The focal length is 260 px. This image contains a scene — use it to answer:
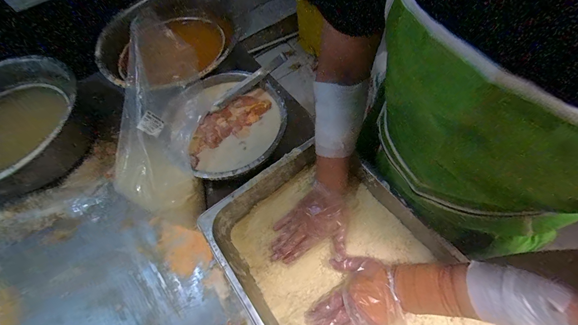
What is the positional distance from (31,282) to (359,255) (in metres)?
0.719

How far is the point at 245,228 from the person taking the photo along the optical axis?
0.567 meters

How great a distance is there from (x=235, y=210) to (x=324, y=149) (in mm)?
226

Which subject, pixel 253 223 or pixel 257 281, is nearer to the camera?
pixel 257 281

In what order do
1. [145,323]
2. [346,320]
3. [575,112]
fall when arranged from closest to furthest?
[575,112], [346,320], [145,323]

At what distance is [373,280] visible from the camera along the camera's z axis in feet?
1.430

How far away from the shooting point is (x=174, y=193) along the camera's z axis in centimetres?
53.2

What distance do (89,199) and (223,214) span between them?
401 mm

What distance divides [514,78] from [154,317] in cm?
64.5

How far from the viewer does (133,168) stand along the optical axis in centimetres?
57.4

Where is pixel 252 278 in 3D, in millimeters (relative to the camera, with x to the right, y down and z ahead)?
(-73, 232, 515)

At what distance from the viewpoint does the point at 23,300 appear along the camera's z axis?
0.559m

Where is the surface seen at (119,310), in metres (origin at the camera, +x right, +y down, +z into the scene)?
(-0.346, 0.300, 0.523)

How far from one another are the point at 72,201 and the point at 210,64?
493mm

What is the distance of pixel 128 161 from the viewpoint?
0.584 meters

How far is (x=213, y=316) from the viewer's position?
505mm

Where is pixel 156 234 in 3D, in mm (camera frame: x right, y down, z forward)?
(-302, 164, 586)

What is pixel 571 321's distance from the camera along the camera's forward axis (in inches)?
9.89

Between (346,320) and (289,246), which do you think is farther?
(289,246)

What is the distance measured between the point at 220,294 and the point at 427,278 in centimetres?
38.2

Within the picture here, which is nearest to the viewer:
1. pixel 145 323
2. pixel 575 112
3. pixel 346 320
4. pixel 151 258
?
pixel 575 112

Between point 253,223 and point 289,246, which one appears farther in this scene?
point 253,223

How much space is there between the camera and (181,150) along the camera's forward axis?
0.557 meters
